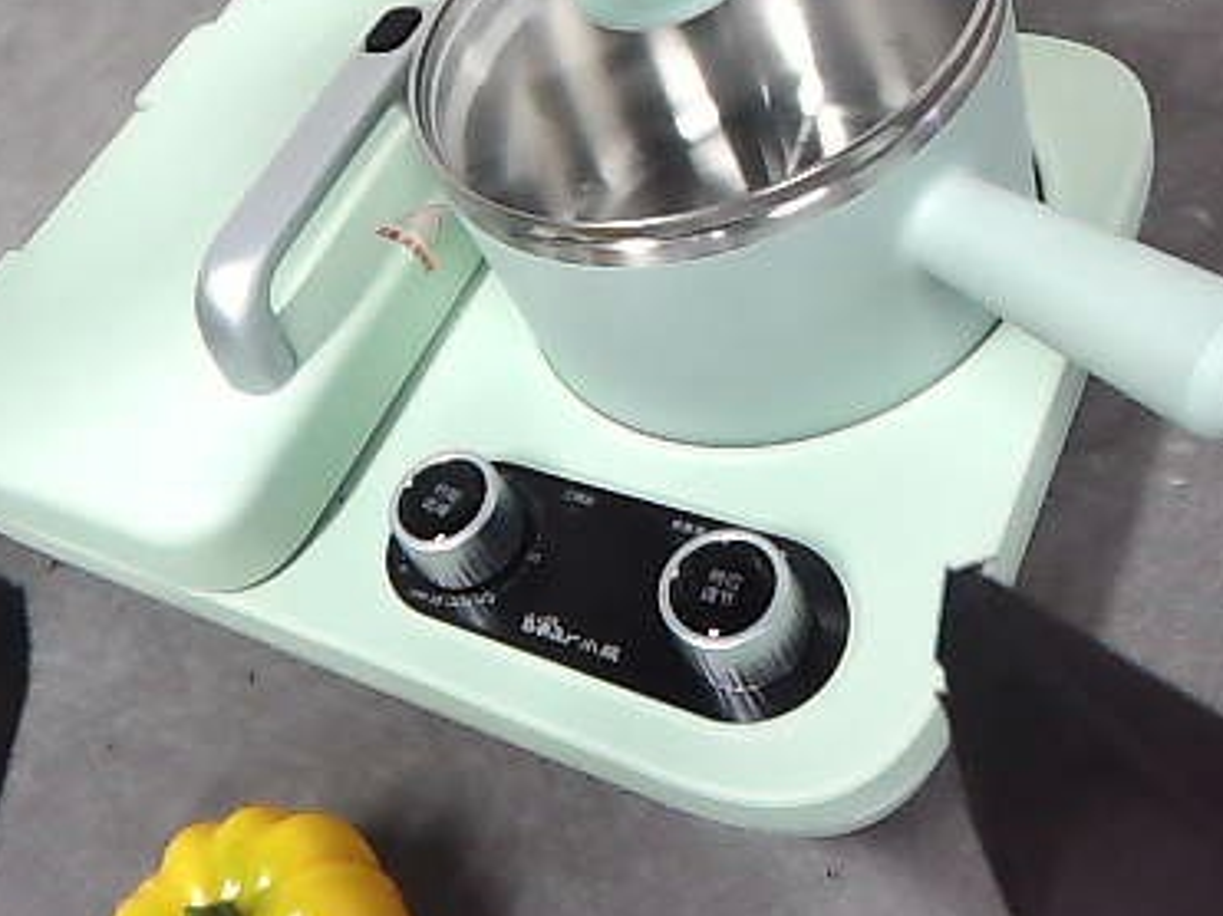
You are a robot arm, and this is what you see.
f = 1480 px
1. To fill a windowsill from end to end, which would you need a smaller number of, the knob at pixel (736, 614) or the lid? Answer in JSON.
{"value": "the lid"}
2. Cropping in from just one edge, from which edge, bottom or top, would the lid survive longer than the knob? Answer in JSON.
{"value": "bottom"}
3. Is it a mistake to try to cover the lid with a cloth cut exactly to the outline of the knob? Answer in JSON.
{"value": "yes"}
